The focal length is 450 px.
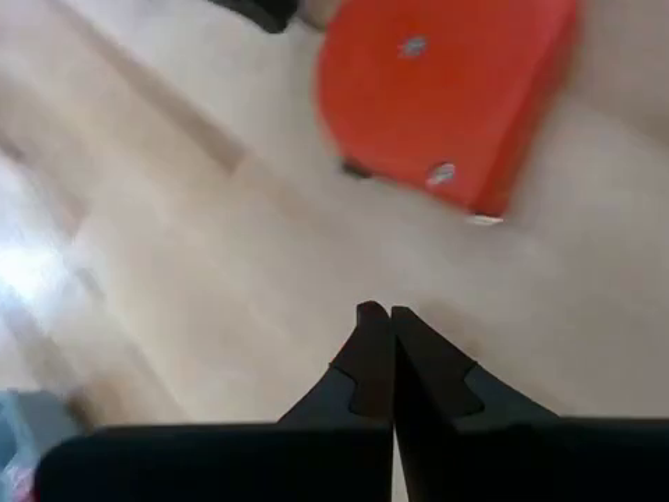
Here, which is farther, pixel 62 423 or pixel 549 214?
pixel 62 423

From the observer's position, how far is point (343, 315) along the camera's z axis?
0.135 metres

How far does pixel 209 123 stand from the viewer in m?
0.169

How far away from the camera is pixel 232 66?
0.542ft

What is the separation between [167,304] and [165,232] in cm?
2.8

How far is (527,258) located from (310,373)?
72 mm

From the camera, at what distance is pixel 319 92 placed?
0.389ft

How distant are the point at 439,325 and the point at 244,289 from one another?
0.226 feet

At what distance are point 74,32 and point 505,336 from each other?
0.239 m

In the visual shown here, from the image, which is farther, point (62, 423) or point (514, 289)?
point (62, 423)

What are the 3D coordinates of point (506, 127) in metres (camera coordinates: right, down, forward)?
(0.037, -0.026, 0.095)

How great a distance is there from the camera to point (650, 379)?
0.310ft

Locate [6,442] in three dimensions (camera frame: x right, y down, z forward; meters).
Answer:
(-0.144, 0.084, 0.202)

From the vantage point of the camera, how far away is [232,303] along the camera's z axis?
6.22 inches

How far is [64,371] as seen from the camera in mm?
208

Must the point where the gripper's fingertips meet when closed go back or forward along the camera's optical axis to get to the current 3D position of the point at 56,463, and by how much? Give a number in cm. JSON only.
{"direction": "back", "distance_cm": 7.2}

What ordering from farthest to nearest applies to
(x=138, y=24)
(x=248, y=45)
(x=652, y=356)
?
(x=138, y=24) > (x=248, y=45) > (x=652, y=356)

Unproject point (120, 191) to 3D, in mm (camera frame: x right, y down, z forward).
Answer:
(-91, -25, 195)

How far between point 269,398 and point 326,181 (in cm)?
7.2

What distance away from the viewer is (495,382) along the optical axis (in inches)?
2.69

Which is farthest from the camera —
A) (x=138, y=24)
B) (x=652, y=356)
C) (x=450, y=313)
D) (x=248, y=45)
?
(x=138, y=24)

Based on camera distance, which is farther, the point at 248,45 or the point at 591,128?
the point at 248,45

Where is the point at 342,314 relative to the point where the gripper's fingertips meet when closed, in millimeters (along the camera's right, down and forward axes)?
(-12, 0, 27)

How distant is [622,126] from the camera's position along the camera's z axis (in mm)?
100

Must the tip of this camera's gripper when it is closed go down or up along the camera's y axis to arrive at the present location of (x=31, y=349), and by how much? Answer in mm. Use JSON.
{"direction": "down", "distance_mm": 29}

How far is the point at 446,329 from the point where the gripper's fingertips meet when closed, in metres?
0.018

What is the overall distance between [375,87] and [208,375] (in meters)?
0.113
